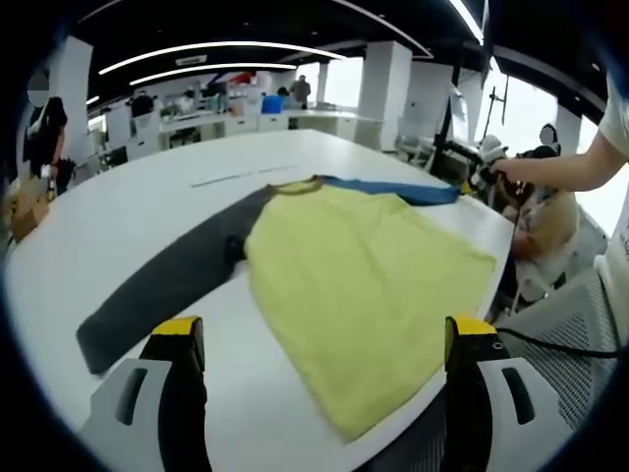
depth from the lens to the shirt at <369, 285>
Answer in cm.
approx. 24.5 centimeters

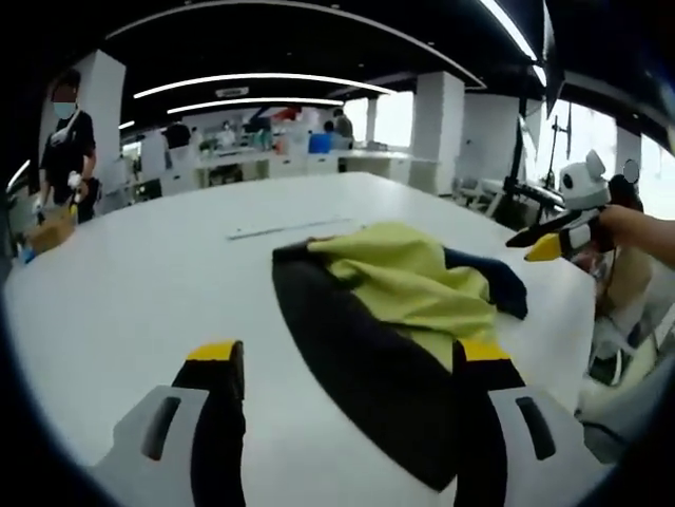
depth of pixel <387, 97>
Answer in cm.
approx. 494.2 centimeters

